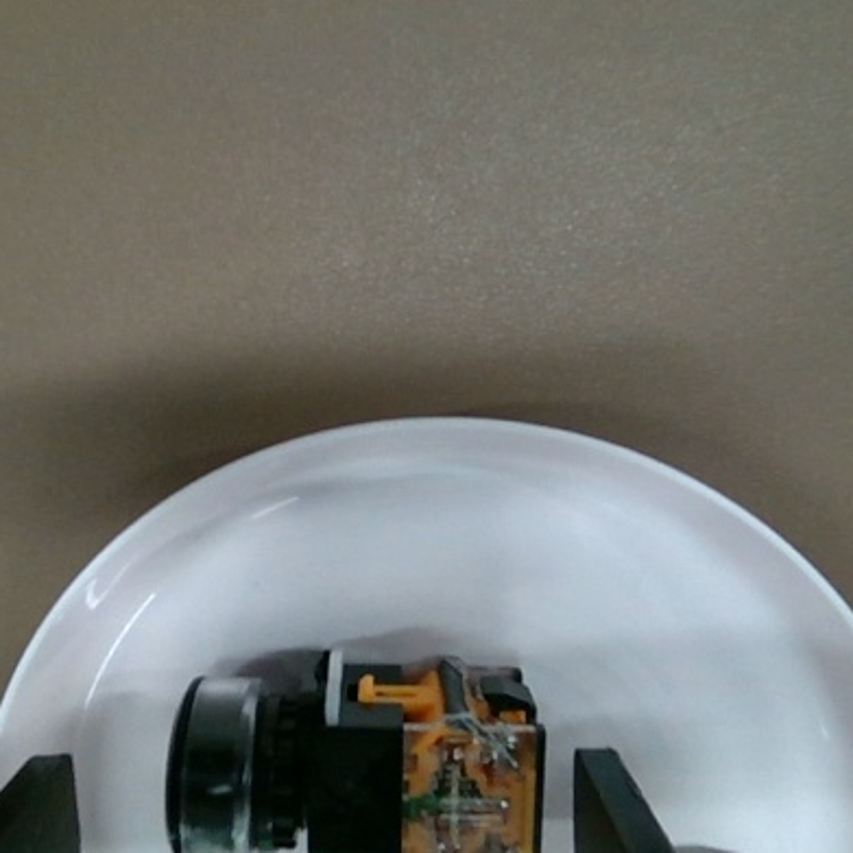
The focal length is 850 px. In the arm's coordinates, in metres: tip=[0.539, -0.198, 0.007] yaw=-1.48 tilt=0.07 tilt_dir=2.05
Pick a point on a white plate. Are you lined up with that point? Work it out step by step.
White plate: pixel (677, 640)
Going straight down, the gripper lands at: (324, 766)
Gap right in the picture ≈ 0.070 m
Gap up in the picture ≈ 0.022 m
Picture right, in the arm's axes = (cos(yaw), sin(yaw)) = (cos(-1.48), sin(-1.48)) = (0.091, -0.996)
Picture up, in the arm's axes = (-sin(yaw), cos(yaw)) = (0.996, 0.091)
Move = gap right × picture right + gap up × picture up = 0.070 × (0.091, -0.996) + 0.022 × (0.996, 0.091) = (0.028, -0.068) m
New position = tip + move = (0.539, -0.198) + (0.028, -0.068) = (0.567, -0.266) m
Length of the move = √(0.028² + (-0.068)²) = 0.074 m
Lined up (within 0.02 m)? 0.074 ≥ 0.02, so no
